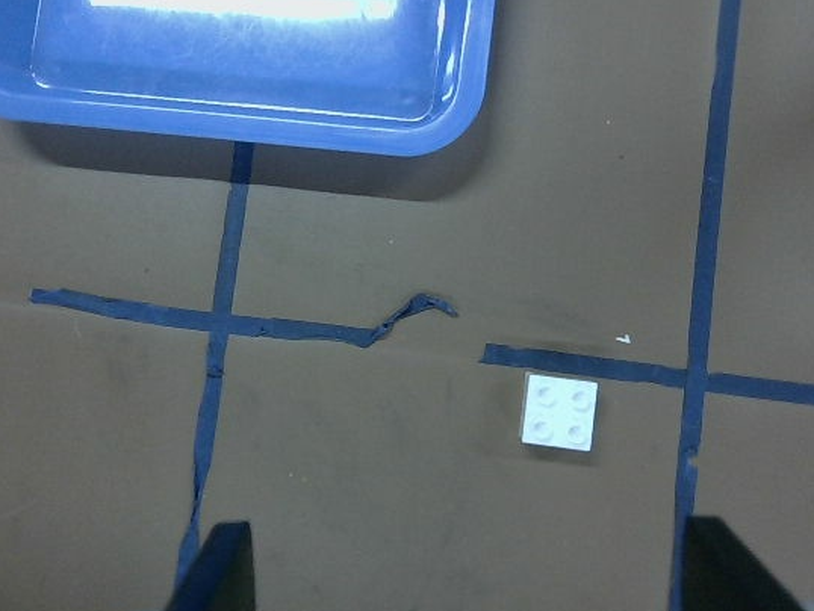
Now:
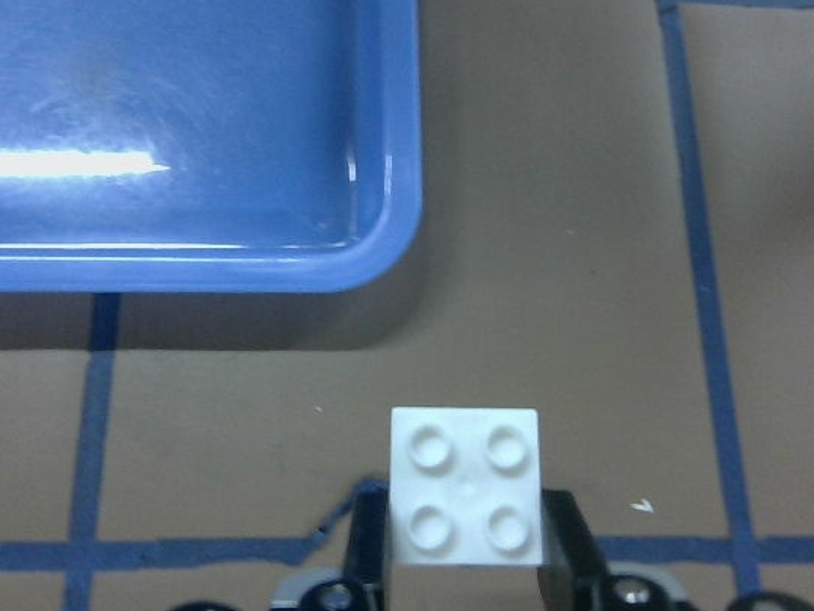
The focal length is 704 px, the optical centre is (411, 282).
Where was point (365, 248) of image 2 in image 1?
[437, 124]
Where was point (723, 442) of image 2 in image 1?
[701, 303]
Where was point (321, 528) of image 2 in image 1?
[384, 324]
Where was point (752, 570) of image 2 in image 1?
[700, 395]
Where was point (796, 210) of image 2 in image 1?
[810, 121]
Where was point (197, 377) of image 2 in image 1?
[306, 209]
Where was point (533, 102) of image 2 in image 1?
[595, 6]
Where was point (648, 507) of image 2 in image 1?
[628, 340]
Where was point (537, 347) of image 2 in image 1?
[564, 213]
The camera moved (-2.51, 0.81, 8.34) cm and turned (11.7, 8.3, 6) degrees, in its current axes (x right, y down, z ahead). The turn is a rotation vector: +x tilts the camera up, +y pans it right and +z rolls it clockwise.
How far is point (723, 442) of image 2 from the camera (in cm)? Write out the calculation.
In image 1: (701, 303)
Lens distortion: small
Without the rotation = (701, 303) rotated by (-11.7, -8.3, -6) degrees = (601, 420)
Disparity in x = 601 - 723 = -122 px
Pixels from centre = 601 - 411 = 190 px
Depth = (focal length × move right - pixels from centre × move ahead) / disparity = (704 × (-2.51) - 190 × 8.34) / (-122) = (-1767.04 - 1584.6) / (-122) = -3351.64 / (-122) = 27.5 cm
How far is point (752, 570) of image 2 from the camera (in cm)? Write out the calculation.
In image 1: (700, 395)
Lens distortion: small
Without the rotation = (700, 395) rotated by (-11.7, -8.3, -6) degrees = (615, 514)
Disparity in x = 615 - 752 = -137 px
Pixels from centre = 615 - 411 = 204 px
Depth = (focal length × move right - pixels from centre × move ahead) / disparity = (704 × (-2.51) - 204 × 8.34) / (-137) = (-1767.04 - 1701.36) / (-137) = -3468.4 / (-137) = 25.3 cm
